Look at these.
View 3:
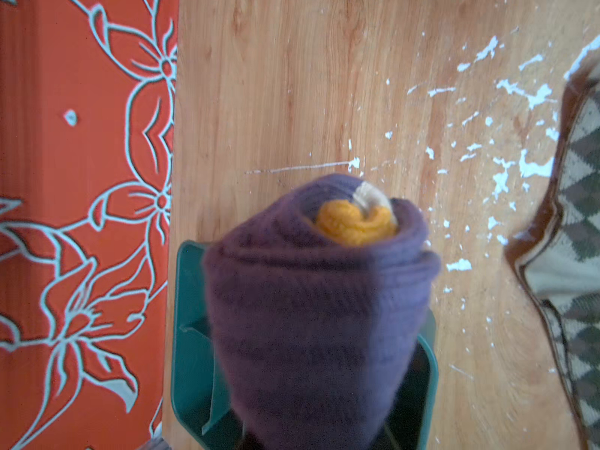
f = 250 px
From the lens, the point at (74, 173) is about 39.9 centimetres away.
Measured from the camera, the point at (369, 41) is 25.8 centimetres away.
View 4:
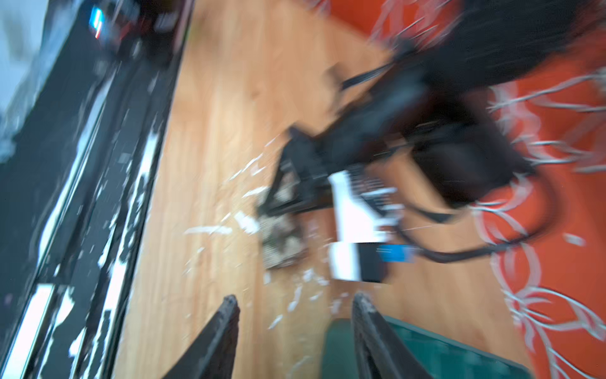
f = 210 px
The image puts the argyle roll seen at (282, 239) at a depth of 24.3 centimetres.
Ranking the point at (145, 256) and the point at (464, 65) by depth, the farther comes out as the point at (145, 256).
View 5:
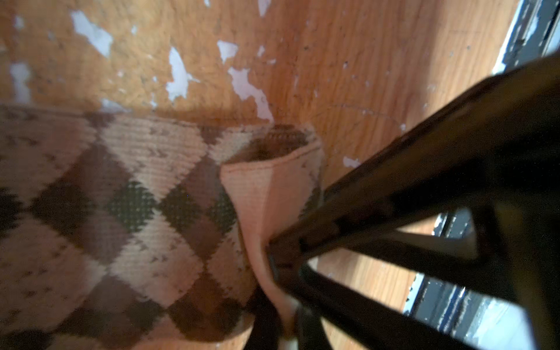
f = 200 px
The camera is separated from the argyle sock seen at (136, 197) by 6.6 centimetres.
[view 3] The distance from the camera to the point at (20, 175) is 35.5 centimetres.
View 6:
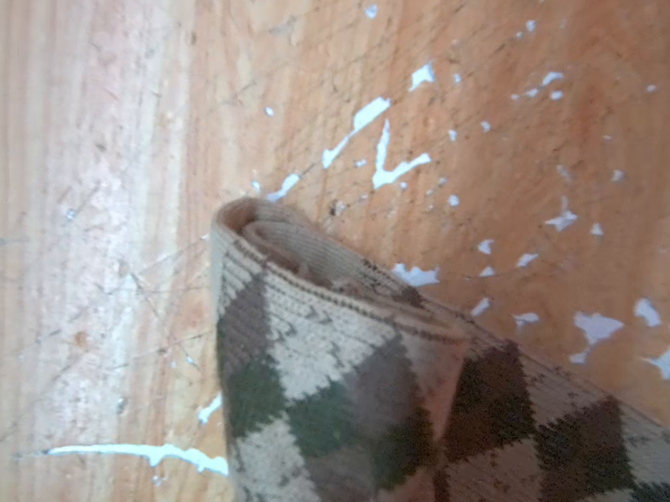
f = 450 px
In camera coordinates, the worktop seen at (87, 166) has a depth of 11.4 centimetres.
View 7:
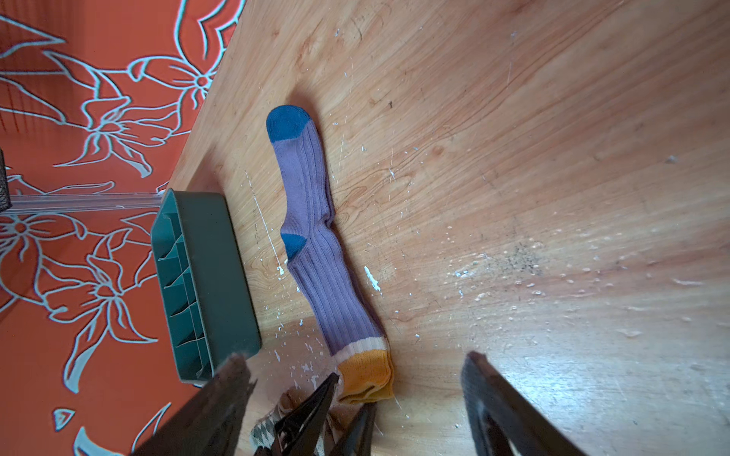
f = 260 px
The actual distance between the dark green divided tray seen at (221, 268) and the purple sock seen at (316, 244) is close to 23.2 centimetres.
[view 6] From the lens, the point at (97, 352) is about 11.6 centimetres away.
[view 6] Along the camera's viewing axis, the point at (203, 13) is 11.6 centimetres out.
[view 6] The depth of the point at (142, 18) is 11.4 centimetres.
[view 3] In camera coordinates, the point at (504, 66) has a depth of 19.7 centimetres.
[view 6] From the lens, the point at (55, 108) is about 11.2 centimetres away.
